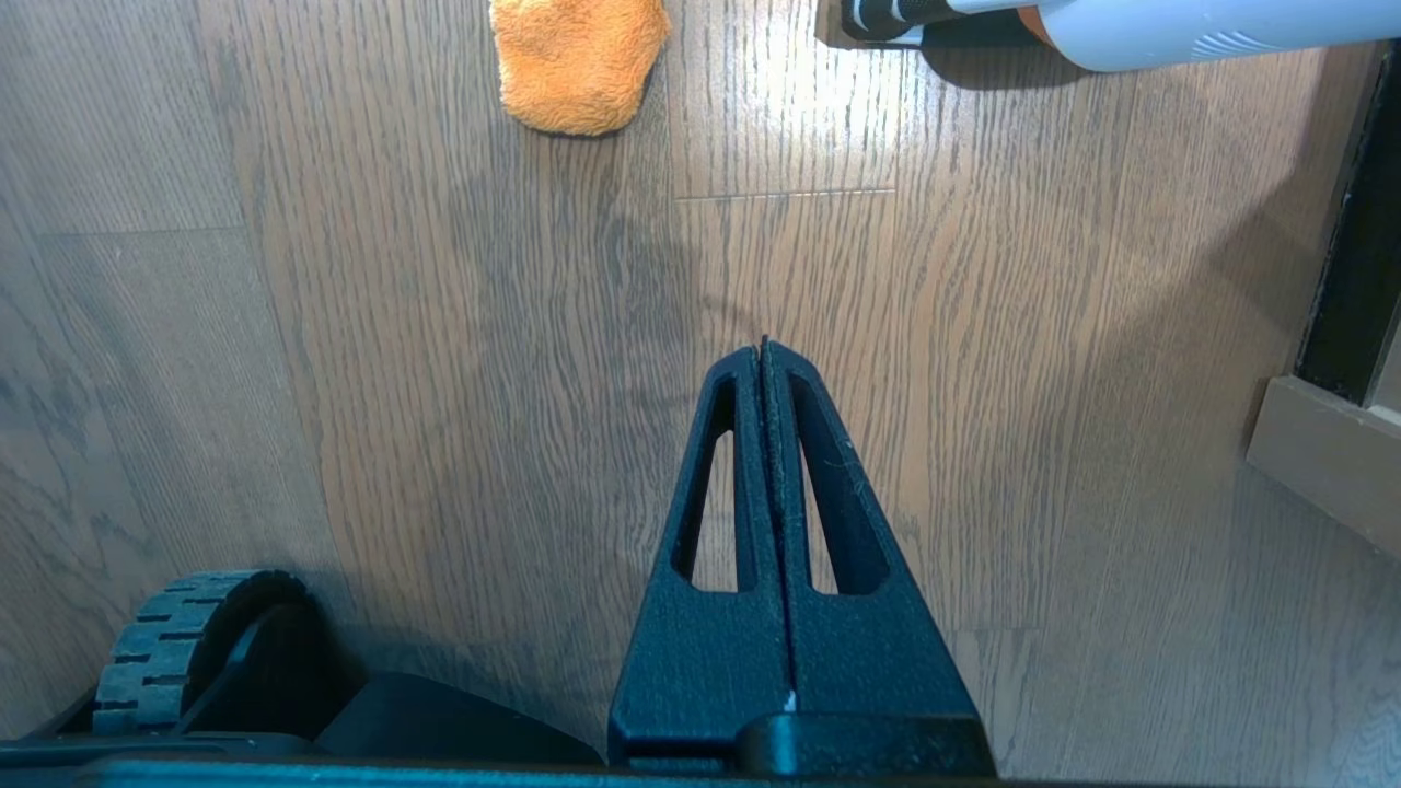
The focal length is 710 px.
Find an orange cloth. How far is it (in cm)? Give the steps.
Pixel: (576, 45)
Endpoints: (499, 67), (649, 67)
Apparent span = 649 − 499 = 150 px
Physical span ≈ 7.9 cm
Depth = focal length × physical span / apparent span = 710 × 7.9 / 150 = 37.4 cm
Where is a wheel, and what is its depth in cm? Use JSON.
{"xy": [177, 641], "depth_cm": 39.5}
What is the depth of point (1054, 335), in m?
0.438
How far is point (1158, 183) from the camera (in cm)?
40.7
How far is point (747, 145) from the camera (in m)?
0.399
